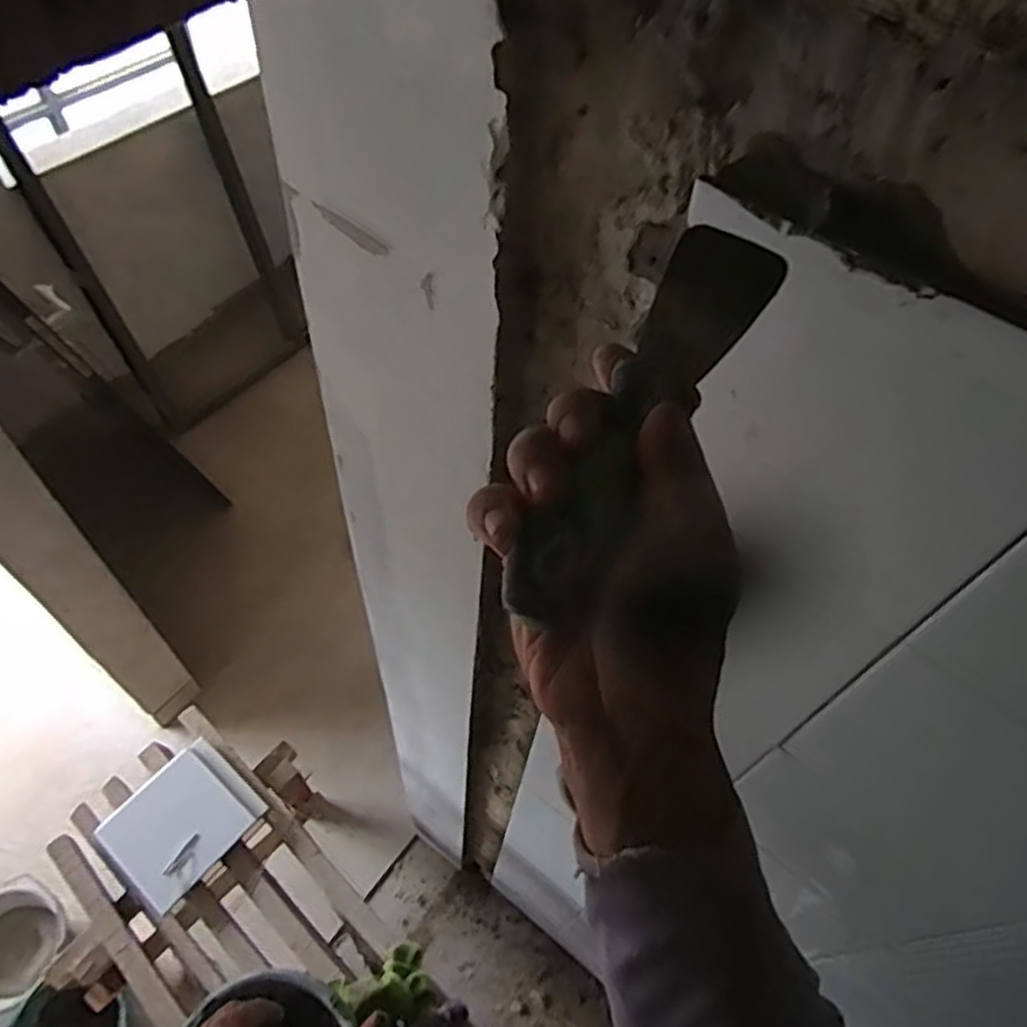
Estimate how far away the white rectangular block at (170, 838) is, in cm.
134.3
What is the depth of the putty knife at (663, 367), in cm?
27.6
